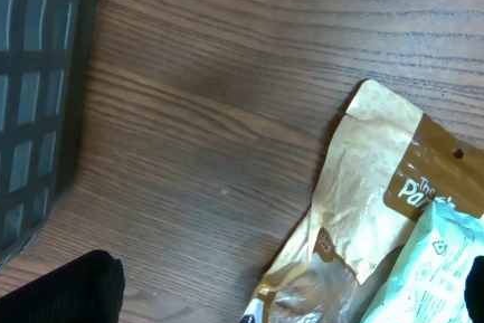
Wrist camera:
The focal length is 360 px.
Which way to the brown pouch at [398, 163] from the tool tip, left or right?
right
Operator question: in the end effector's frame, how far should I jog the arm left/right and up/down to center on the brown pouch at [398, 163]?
6.7 centimetres to the right; 3.6 centimetres down
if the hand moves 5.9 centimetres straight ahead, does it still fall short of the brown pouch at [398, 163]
yes
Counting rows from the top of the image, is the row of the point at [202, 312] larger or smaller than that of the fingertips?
larger
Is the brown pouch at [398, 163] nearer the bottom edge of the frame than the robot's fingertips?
no
